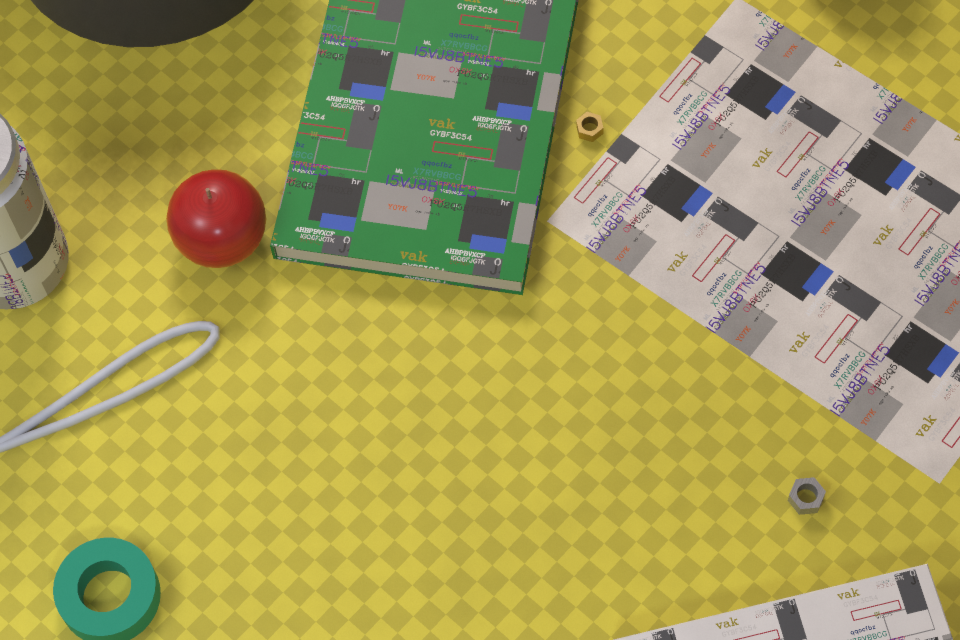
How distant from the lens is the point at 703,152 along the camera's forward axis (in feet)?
4.926

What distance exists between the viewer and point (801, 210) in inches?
58.31

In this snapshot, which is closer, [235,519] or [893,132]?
[235,519]

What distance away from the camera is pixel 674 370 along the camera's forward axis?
143.8 centimetres

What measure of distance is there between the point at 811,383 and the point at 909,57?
0.245 metres

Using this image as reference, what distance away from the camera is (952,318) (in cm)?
144.6

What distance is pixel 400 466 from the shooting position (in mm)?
1418

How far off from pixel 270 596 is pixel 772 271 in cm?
37.4

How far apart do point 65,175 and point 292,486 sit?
0.268 m

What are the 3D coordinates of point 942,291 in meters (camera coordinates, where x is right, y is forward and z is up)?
(0.290, 1.454, 0.018)

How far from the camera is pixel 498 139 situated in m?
1.489

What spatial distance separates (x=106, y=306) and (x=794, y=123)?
45.8cm

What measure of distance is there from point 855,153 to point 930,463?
8.53 inches

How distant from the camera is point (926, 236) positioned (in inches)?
57.88

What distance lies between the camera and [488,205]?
4.820 ft

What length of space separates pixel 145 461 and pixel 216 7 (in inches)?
12.37

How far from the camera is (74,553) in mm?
1382

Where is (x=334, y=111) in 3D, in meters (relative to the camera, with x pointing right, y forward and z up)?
(-0.094, 1.502, 0.135)

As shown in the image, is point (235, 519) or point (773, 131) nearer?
point (235, 519)

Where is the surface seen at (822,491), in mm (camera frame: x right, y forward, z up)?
(205, 1390, -103)
